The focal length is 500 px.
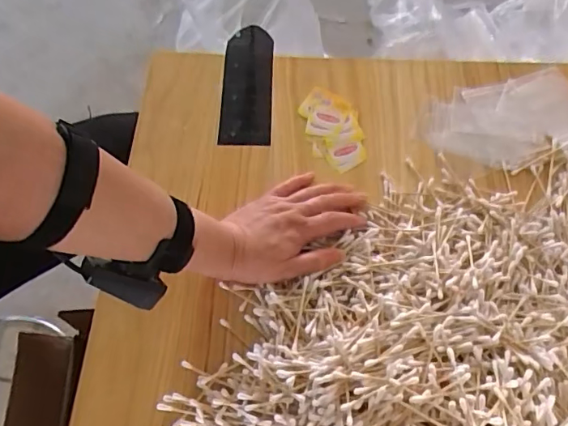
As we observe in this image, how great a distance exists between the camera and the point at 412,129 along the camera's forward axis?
1.921 ft

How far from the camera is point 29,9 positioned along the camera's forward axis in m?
1.339

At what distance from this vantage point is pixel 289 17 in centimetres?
85.4

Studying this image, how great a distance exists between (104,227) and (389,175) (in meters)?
0.311

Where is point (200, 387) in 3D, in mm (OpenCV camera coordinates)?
(-76, 159, 463)

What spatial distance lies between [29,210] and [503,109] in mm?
509

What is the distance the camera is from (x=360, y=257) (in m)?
0.500

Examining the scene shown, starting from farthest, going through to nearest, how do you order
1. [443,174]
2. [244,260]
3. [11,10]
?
[11,10]
[443,174]
[244,260]

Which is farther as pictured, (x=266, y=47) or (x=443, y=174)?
(x=266, y=47)

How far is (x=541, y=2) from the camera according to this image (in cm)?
110.4

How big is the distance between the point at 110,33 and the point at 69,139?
42.79 inches

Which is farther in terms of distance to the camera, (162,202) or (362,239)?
(362,239)

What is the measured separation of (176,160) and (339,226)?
0.735 feet

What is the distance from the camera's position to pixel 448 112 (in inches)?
23.23

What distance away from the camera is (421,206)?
0.528 metres

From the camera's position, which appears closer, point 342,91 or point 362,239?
point 362,239

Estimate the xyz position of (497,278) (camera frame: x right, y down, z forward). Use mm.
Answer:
(197, 60, 458)

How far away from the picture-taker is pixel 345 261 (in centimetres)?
50.1

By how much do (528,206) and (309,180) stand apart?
238mm

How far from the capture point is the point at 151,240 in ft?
1.326

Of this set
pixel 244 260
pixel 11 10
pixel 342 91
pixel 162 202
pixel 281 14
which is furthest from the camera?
pixel 11 10

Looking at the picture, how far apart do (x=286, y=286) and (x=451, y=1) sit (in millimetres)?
1063

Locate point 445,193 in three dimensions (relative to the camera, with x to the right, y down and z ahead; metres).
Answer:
(0.175, -0.022, 0.542)
